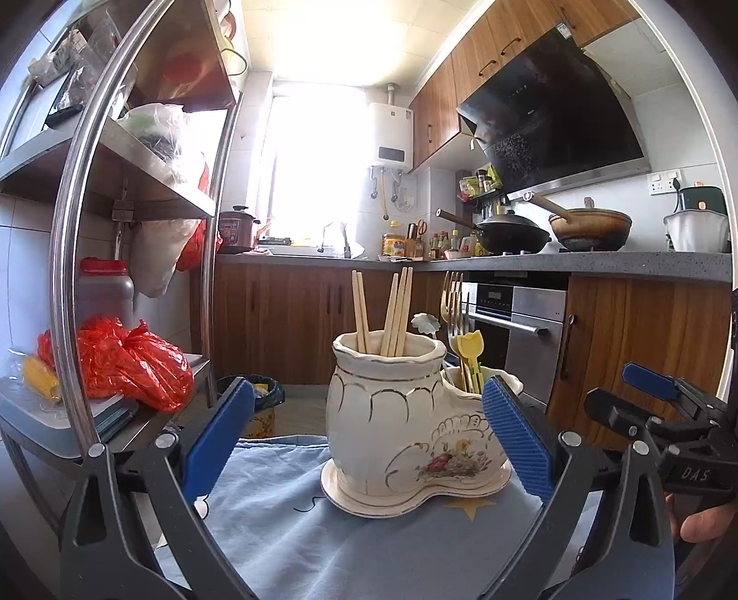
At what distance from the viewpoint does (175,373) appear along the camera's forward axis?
45.6 centimetres

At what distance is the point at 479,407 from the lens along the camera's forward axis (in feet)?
0.638

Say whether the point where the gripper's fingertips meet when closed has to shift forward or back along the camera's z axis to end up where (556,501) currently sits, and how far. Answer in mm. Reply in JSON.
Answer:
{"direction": "back", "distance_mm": 89}

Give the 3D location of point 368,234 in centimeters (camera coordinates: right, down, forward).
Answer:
(2.2, -49.6, 203.5)

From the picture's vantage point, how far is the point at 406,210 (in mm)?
2076

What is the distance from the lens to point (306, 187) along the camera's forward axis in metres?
1.945

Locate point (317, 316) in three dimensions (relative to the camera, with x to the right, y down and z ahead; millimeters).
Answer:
(-253, 72, 1494)

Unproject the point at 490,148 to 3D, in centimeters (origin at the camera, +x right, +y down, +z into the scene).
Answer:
(68.0, -83.7, 127.1)

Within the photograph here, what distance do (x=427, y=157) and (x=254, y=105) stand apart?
134.9cm

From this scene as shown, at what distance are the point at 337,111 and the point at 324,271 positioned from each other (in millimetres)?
1473

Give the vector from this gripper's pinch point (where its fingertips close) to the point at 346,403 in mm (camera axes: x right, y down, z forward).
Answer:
(-13, 33, 53)

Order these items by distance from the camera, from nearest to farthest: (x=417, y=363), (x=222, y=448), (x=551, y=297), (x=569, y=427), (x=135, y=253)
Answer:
(x=222, y=448) < (x=417, y=363) < (x=569, y=427) < (x=551, y=297) < (x=135, y=253)

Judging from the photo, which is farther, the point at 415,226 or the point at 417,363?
the point at 415,226

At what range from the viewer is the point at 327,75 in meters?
1.760

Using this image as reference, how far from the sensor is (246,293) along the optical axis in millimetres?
1398

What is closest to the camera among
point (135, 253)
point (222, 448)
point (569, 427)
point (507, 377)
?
point (222, 448)

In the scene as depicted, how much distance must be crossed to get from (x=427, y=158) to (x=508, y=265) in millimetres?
1325

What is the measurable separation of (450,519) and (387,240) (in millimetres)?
1899

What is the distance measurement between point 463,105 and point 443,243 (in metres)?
0.904

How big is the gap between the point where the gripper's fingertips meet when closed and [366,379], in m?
0.051

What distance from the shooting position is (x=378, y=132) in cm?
185.2

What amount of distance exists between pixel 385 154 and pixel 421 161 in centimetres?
27.1

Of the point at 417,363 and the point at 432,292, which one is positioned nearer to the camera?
the point at 417,363

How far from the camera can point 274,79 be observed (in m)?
1.748

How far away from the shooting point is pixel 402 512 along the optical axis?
0.590 feet

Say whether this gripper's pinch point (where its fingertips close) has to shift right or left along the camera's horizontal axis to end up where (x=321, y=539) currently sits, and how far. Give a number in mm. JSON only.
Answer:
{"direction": "left", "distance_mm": 33}

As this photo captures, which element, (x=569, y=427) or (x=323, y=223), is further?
(x=323, y=223)
